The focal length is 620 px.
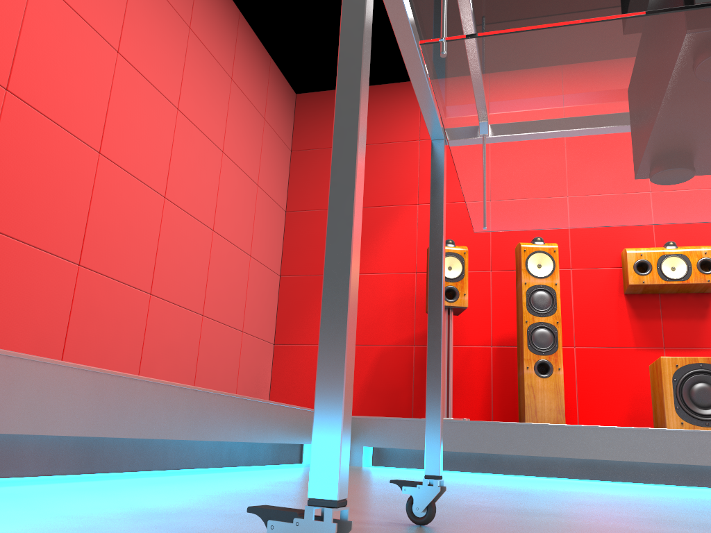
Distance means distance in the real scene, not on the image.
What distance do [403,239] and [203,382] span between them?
1.69m

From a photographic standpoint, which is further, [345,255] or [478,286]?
[478,286]

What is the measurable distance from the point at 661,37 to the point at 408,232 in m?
3.75

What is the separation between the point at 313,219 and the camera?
453 centimetres

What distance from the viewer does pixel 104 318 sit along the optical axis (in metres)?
2.63

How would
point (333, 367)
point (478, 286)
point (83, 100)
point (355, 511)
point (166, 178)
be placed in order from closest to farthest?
point (333, 367), point (355, 511), point (83, 100), point (166, 178), point (478, 286)

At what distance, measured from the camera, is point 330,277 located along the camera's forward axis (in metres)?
0.52

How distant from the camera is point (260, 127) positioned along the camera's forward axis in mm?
4220

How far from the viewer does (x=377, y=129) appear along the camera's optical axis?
4.59 metres

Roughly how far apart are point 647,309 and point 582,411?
2.40ft

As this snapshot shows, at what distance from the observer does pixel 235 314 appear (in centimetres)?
378

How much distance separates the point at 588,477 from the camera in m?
3.04

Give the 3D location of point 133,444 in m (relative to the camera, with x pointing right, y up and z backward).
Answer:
(-0.67, -0.53, -1.85)

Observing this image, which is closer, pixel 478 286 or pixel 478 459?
pixel 478 459

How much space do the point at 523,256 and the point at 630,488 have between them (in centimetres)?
138

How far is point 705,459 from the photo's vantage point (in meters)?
2.75

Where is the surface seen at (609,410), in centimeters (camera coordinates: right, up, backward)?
(150, -85, -363)

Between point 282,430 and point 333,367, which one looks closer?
point 333,367

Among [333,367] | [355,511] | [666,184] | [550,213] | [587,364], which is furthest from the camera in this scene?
[587,364]

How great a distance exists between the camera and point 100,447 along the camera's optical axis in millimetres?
1708

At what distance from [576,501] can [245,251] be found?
108 inches

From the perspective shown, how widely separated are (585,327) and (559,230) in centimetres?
65

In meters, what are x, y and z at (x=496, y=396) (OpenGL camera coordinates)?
(0.87, -0.81, -3.83)
